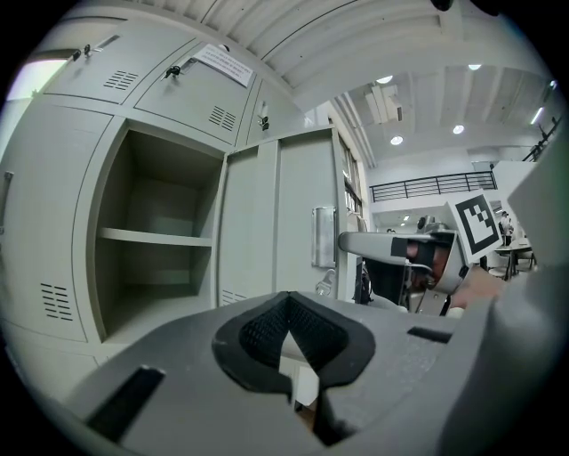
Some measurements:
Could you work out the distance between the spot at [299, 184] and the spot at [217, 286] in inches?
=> 10.5 inches
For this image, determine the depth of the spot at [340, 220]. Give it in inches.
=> 7.3 inches
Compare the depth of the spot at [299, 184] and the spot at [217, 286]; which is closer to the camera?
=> The spot at [299, 184]
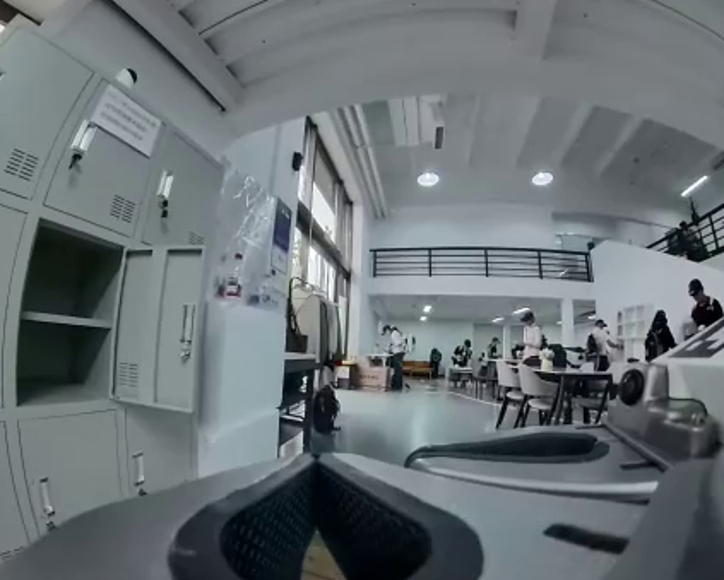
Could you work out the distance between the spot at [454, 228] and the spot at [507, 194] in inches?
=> 67.4 inches
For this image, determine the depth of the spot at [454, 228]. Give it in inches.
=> 269.3 inches
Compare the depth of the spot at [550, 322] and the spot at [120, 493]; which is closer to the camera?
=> The spot at [120, 493]
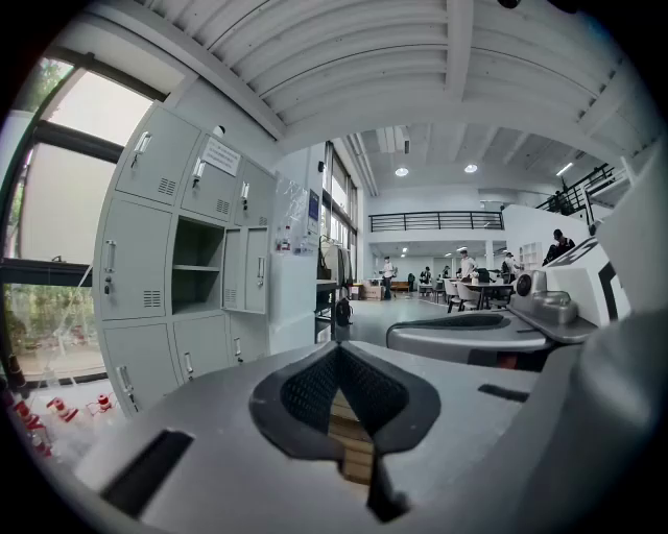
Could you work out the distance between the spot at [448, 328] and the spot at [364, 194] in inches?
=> 272.8 inches
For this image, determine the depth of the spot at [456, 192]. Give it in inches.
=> 212.2 inches
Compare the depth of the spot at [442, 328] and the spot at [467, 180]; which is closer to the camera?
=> The spot at [442, 328]
